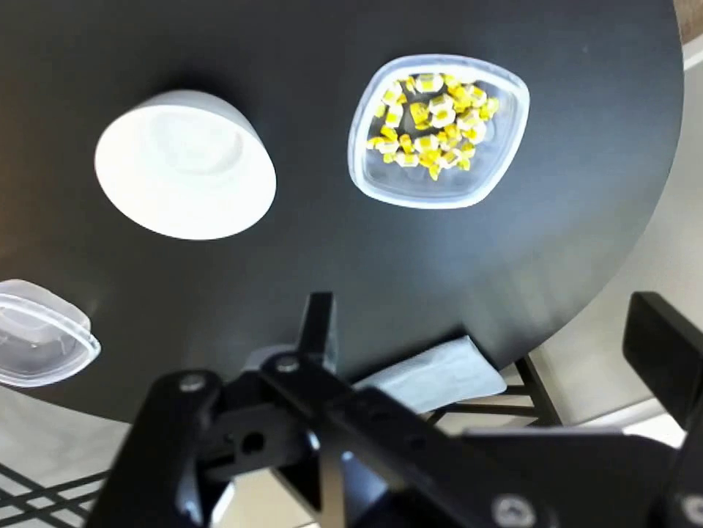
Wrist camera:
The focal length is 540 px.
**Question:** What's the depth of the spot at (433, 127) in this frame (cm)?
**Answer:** 59.0cm

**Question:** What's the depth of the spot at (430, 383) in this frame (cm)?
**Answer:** 94.8cm

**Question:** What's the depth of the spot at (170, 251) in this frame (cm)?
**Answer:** 70.6cm

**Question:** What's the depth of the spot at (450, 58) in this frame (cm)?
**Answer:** 50.0cm

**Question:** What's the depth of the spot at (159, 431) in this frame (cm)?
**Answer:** 9.7cm

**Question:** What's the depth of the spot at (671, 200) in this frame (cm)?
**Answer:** 131.8cm

